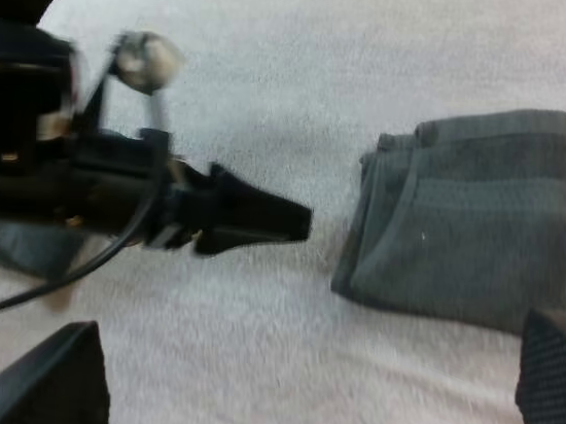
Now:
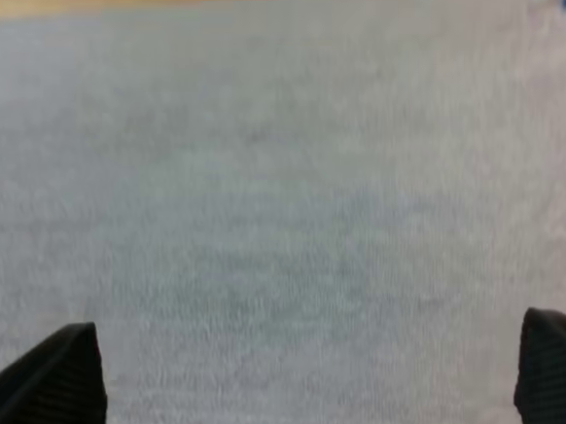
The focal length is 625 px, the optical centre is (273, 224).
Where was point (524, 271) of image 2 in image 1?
out of view
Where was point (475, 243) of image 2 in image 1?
out of view
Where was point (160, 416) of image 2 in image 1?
[458, 394]
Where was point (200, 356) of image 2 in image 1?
[504, 340]
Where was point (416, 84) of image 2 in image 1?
out of view
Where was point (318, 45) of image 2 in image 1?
out of view
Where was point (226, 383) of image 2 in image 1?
hidden
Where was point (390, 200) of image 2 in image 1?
out of view
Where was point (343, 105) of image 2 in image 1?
out of view
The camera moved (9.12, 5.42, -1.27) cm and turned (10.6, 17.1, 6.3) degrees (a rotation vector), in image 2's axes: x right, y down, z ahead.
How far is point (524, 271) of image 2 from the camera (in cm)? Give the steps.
Same point in image 1: out of view, so can't triangulate
Depth by eye ≈ 44.3 cm
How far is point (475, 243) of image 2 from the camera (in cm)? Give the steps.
Same point in image 1: out of view, so can't triangulate
Depth by eye ≈ 46.1 cm
